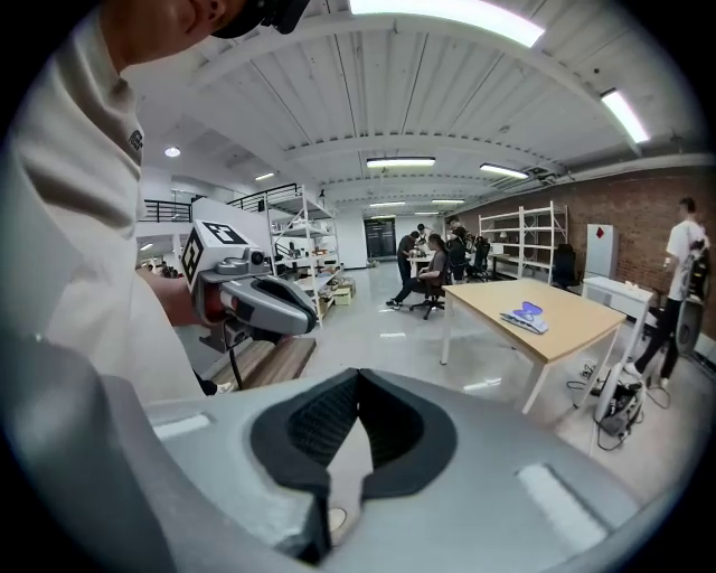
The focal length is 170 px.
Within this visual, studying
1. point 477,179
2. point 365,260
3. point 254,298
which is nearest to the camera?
point 254,298

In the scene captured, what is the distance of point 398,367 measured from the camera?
158.9 cm

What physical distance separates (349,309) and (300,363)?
171.3 centimetres

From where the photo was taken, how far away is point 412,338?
6.768 ft

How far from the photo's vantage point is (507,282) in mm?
1280

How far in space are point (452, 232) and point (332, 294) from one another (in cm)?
294.8

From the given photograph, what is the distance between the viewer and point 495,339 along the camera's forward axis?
5.624ft

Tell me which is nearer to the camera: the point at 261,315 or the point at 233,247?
the point at 261,315

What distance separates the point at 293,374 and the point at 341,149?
328.9cm

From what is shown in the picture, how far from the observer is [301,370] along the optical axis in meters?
1.602

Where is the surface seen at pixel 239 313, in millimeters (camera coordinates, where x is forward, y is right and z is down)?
(154, -127, 33)

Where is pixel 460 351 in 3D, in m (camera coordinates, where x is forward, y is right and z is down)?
(1.652, 1.126, 0.781)

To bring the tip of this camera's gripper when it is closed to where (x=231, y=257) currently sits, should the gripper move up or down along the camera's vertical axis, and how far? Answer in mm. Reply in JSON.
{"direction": "up", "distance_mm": 84}

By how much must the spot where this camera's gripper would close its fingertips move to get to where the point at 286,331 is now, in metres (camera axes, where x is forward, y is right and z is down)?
(0.049, -0.066, -0.004)

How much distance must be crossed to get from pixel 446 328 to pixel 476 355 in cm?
59.7

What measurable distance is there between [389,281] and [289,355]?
3.795 meters

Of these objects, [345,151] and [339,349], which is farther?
[345,151]

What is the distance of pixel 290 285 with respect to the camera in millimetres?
207

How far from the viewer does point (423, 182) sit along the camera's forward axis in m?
4.174

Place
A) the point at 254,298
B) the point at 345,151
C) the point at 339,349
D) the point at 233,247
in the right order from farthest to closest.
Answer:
1. the point at 345,151
2. the point at 339,349
3. the point at 233,247
4. the point at 254,298

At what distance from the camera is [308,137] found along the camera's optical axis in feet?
6.973

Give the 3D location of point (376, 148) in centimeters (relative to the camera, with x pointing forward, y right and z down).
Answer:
(237.6, 27.1, -225.8)

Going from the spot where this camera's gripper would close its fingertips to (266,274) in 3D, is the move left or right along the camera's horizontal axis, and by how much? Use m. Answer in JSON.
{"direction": "left", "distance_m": 0.124}

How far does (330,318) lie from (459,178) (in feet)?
16.745

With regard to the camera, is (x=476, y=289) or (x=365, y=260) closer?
(x=476, y=289)

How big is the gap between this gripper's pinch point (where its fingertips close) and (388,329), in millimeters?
2368

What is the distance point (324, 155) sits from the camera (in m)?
2.484
